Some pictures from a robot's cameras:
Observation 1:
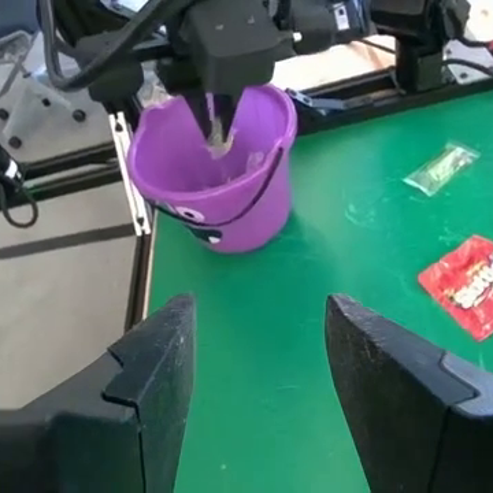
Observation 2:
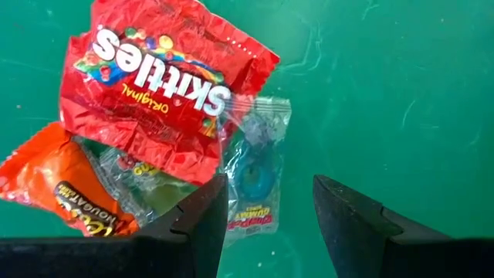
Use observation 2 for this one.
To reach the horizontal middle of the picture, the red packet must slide right.
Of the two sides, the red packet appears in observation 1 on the right.
